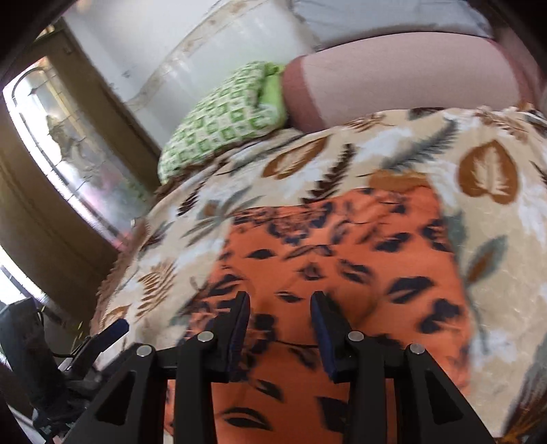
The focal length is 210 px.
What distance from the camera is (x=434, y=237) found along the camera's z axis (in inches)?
4.58

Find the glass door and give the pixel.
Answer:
(68, 150)

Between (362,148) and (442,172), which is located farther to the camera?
(362,148)

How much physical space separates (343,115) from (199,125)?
397 millimetres

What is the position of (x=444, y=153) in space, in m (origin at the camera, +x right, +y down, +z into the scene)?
(0.247, -0.126, 0.215)

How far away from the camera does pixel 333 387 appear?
92 mm

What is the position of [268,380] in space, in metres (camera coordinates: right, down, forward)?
(-0.005, 0.089, 0.111)

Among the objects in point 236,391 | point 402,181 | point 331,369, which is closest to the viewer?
point 331,369

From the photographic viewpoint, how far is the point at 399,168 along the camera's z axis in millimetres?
246

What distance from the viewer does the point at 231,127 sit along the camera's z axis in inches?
18.55

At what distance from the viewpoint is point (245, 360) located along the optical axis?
0.13 meters

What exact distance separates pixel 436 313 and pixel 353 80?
1.674 feet

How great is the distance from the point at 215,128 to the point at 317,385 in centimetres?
58.1

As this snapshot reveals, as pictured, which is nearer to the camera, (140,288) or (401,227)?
(401,227)

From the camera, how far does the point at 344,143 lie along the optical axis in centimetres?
35.3

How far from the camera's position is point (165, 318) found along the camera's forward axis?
0.861 feet

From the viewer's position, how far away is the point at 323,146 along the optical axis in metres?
0.38

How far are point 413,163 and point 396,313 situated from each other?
0.24 m
